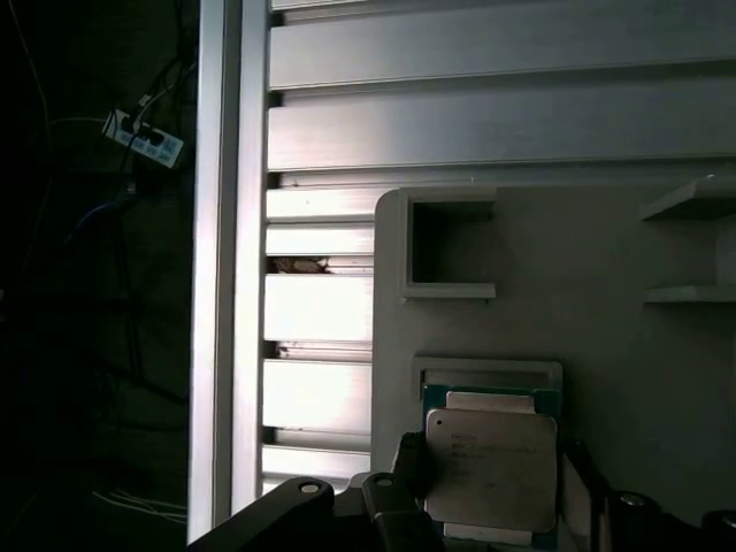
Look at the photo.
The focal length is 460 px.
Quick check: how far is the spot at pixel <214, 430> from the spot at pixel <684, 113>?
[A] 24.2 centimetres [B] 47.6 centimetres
A

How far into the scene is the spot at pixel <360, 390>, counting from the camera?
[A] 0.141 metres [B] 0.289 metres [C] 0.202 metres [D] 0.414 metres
C

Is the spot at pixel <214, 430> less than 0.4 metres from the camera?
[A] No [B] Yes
B

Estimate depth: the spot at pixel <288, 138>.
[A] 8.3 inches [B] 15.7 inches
A

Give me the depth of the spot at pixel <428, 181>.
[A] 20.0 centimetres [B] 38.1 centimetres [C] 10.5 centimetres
A

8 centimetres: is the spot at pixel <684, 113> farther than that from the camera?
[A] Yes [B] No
A

